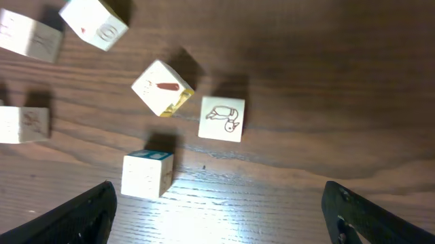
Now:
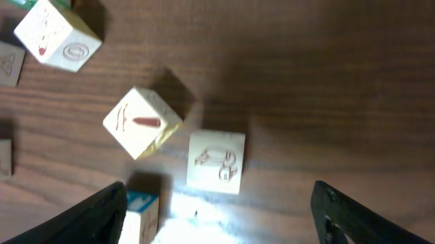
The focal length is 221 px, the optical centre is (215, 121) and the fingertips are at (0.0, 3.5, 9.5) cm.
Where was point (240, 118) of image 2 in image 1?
[241, 88]
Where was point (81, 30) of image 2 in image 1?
[112, 15]
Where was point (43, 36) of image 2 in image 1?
[83, 18]
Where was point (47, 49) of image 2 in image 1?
[87, 29]
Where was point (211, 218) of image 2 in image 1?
[217, 170]
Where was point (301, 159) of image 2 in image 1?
[291, 121]
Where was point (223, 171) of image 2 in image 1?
[228, 123]
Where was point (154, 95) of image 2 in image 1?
[172, 68]
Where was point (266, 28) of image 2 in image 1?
[264, 16]
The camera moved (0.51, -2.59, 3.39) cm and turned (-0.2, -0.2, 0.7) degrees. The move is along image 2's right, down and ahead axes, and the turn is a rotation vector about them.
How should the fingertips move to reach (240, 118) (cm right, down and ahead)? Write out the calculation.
Match in image 1: (241, 88)
Lens distortion: small
Without the rotation = (241, 88) rotated by (0.2, 0.2, -0.7) degrees = (241, 87)
Disparity in y = 87 − 118 = -31 px
Pixels from centre = 87 − 121 = -34 px
Depth = (focal length × move down − pixels from centre × move ahead) / disparity = (221 × (-2.59) − (-34) × 3.39) / (-31) = (-572.39 − (-115.26)) / (-31) = -457.13 / (-31) = 14.7 cm
Right of the camera = (x − centre x) × depth / focal length = (240 − 215) × 14.7 / 221 = 1.7 cm
Down from the camera = (y − centre y) × depth / focal length = (118 − 121) × 14.7 / 221 = -0.2 cm
Offset = (right, down, depth) − fingertips = (1.7, -0.2, 14.7) − (0.0, 3.5, 9.5) = (1.7, -3.7, 5.2) cm
If I closed now, would that point be between the fingertips? no
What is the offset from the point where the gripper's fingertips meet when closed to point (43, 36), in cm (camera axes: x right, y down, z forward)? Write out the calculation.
Match in image 1: (83, 18)
Lens distortion: small
Without the rotation = (83, 18) rotated by (0.2, 0.2, -0.7) degrees = (83, 19)
Disparity in x = 83 − 43 = 40 px
Pixels from centre = 83 − 215 = -132 px
Depth = (focal length × move right − pixels from centre × move ahead) / disparity = (221 × 0.51 − (-132) × 3.39) / 40 = (112.71 − (-447.48)) / 40 = 560.19 / 40 = 14.0 cm
Right of the camera ≈ -11.1 cm
Down from the camera ≈ -5.4 cm
Offset = (right, down, depth) − fingertips = (-11.1, -5.4, 14.0) − (0.0, 3.5, 9.5) = (-11.1, -8.9, 4.5) cm
If I closed now, would that point be between the fingertips? no
